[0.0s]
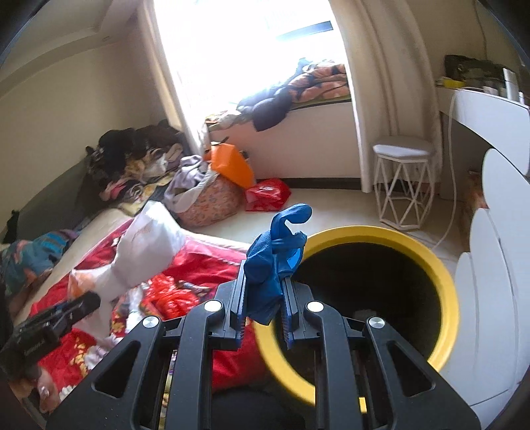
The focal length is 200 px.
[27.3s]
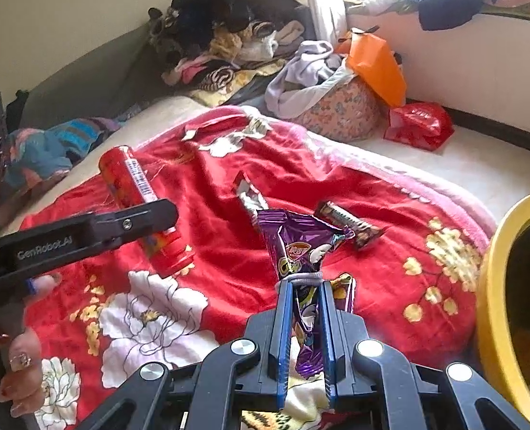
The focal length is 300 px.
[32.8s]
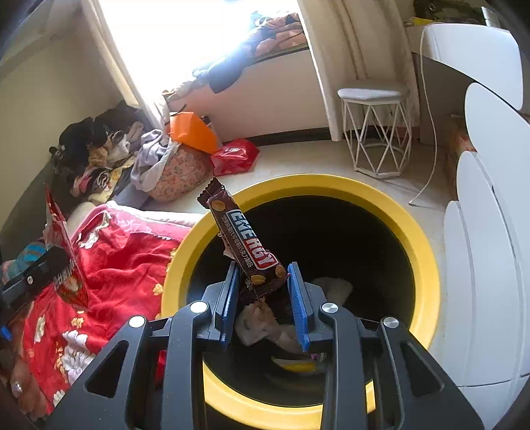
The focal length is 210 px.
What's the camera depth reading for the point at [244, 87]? The point at [244, 87] sits about 1244 millimeters away.
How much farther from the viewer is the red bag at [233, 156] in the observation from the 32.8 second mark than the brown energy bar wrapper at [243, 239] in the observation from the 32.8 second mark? I'd say 1310 millimeters.
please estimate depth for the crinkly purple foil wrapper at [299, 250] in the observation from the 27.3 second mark 133 millimeters.
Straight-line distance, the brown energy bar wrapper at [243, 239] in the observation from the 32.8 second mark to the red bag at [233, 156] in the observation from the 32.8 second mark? I get 1394 millimeters.
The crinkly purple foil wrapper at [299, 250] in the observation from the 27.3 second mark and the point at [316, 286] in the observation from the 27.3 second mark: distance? I get 20 millimeters.
